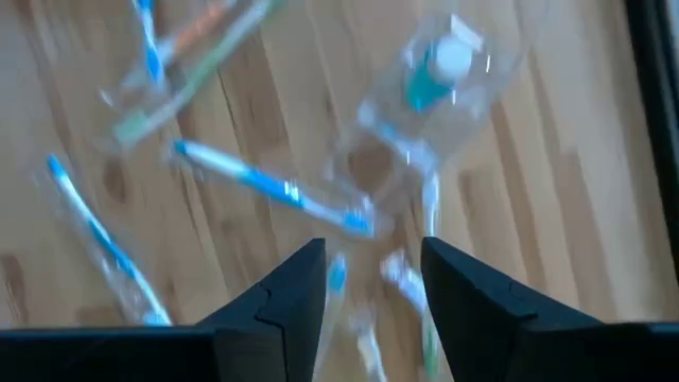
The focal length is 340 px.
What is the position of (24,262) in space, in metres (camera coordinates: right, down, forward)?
(-0.277, 0.062, 0.292)

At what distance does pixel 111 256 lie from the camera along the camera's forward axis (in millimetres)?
291

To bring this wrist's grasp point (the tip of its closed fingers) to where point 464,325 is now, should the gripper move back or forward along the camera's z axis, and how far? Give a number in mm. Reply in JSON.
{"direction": "back", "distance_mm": 33}

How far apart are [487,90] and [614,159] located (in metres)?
0.134

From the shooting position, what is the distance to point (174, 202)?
295mm

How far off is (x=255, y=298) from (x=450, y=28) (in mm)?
302

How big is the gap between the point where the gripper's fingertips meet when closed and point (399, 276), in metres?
0.210

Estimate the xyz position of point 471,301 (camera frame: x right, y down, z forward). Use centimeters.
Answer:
(2.6, 2.4, 7.2)

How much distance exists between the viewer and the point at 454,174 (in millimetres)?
305

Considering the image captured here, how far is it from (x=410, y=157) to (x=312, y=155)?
0.086 metres

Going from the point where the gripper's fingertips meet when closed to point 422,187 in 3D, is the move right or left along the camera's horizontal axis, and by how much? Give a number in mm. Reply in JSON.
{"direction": "right", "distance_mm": 57}

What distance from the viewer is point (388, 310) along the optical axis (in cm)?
30.9

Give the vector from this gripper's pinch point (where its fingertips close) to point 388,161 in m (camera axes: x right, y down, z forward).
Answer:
(0.027, -0.044, 0.193)

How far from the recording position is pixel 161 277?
29.8 cm

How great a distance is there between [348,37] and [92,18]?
21.3 cm

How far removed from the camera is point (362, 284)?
0.307 m

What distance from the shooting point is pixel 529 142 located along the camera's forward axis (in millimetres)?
306

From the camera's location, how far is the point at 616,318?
1.045ft

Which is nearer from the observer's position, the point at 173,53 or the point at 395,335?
the point at 173,53

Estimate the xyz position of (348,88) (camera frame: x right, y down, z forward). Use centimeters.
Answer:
(0.2, -8.8, 29.6)

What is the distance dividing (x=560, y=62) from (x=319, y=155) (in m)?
0.230

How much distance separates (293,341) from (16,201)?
35.3cm

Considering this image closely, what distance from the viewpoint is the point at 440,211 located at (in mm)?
306

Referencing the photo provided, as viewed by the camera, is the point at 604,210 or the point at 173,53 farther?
the point at 604,210
